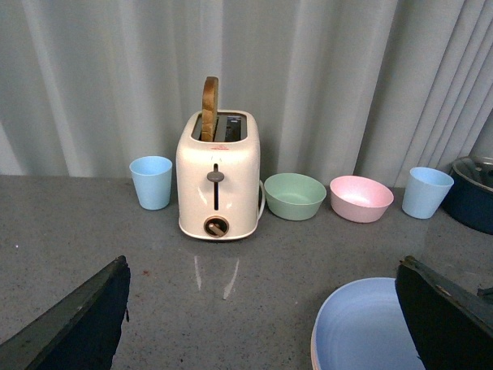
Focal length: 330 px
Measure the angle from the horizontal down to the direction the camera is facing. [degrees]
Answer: 28 deg.
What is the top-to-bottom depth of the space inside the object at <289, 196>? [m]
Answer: 0.036 meters.
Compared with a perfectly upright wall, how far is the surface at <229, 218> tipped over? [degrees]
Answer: 4 deg.
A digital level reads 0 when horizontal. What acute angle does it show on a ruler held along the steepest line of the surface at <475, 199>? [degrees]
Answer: 85 deg.
